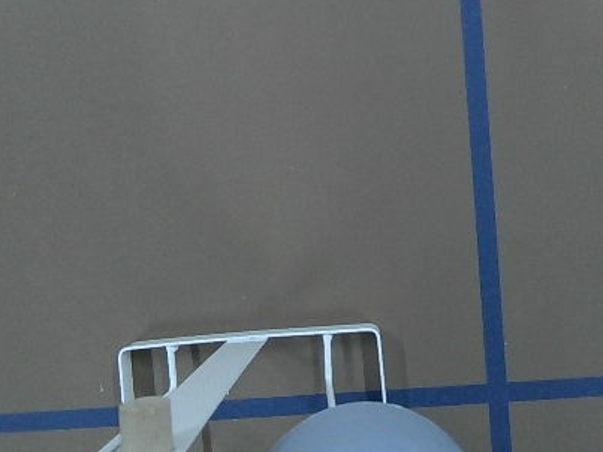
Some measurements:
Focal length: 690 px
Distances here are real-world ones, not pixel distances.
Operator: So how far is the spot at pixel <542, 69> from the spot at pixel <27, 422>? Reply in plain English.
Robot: Best guess: 0.323 metres.
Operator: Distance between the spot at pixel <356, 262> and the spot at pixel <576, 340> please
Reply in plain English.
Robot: The distance is about 0.118 metres.
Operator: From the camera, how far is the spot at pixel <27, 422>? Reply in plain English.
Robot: I'd say 0.378 metres.
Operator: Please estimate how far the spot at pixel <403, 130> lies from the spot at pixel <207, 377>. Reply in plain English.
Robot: I'd say 0.155 metres.
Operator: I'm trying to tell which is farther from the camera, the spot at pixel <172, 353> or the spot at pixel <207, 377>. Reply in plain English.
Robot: My answer is the spot at pixel <172, 353>.
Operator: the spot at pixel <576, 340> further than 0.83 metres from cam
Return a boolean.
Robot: False
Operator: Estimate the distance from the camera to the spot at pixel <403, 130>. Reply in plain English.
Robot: About 0.348 metres from the camera.
